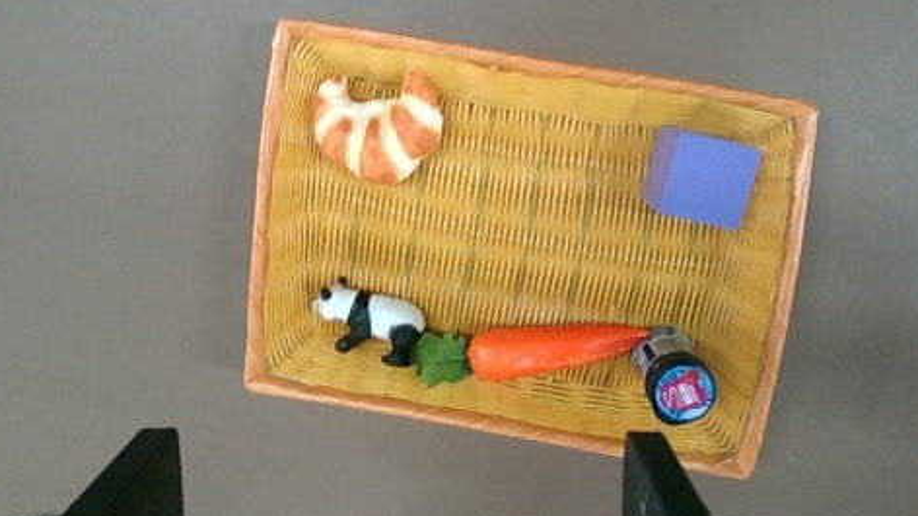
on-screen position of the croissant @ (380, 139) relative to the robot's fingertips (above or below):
Above
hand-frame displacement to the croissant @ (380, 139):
Left: 4.2 centimeters / up: 6.6 centimeters / forward: 40.9 centimeters
